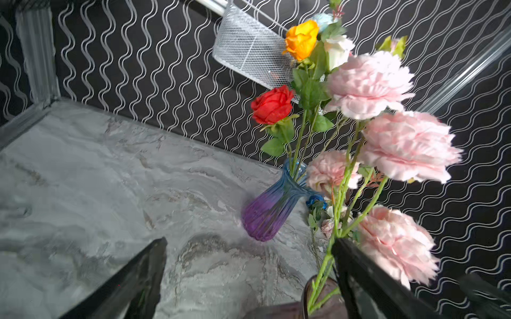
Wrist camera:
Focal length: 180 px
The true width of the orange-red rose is 2 inches.
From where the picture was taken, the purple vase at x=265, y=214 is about 18 inches away.
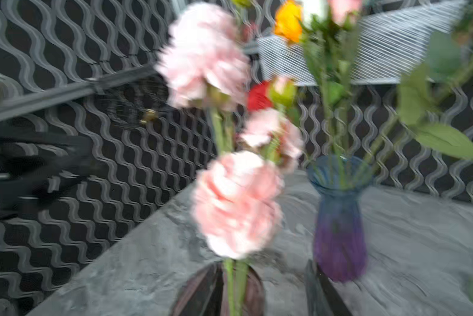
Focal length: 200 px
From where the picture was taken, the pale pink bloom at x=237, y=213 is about 6 inches away.
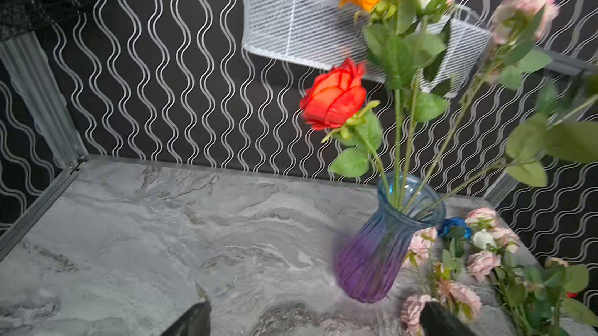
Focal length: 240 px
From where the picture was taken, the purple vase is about 15 inches away.
